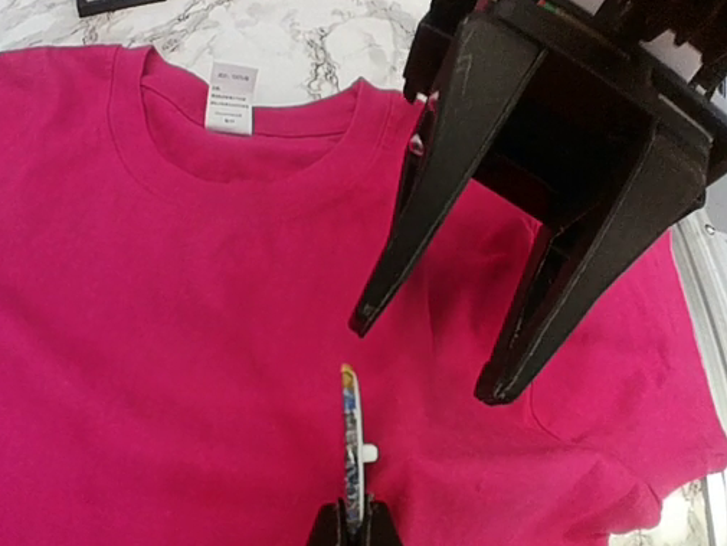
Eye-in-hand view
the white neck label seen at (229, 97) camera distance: 256 millimeters
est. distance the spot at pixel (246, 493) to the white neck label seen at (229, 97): 206 millimeters
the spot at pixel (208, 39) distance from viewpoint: 289 millimeters
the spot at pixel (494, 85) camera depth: 107 millimeters
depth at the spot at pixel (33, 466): 139 millimeters
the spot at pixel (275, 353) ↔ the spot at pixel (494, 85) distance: 126 millimeters
